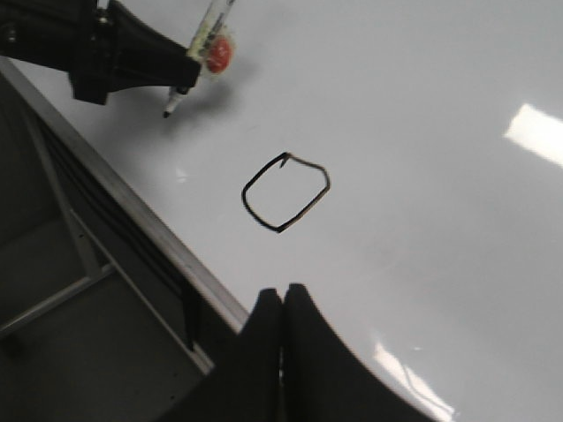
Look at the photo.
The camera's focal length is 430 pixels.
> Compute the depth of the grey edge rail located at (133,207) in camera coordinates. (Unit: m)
0.430 m
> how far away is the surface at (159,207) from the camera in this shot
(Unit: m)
0.423 m
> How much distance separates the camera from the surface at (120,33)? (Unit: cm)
29.2 cm
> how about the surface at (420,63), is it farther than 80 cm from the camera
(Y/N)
N
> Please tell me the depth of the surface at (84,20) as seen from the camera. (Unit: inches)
11.0 in
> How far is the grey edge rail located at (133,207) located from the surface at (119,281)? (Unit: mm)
864 mm
